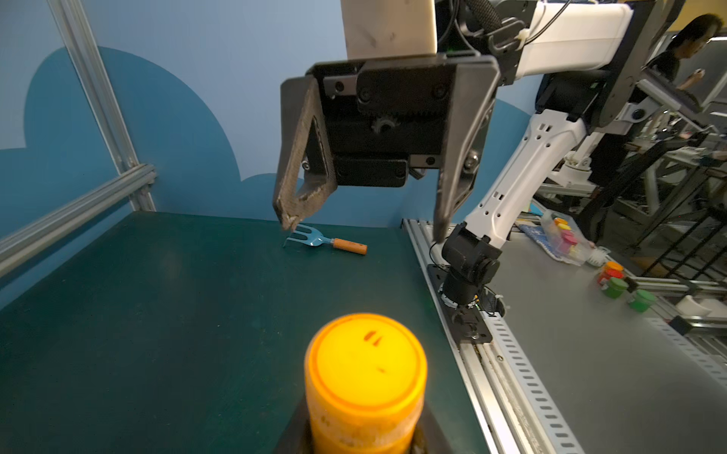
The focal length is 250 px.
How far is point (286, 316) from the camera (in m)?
0.44
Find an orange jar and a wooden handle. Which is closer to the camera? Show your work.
Orange jar: pixel (364, 355), depth ≈ 6.7 cm
Wooden handle: pixel (344, 244), depth ≈ 58.9 cm
Compare the depths: 6.7 < 58.9
Closer: orange jar
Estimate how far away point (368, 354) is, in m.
0.07
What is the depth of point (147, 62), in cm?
51.4
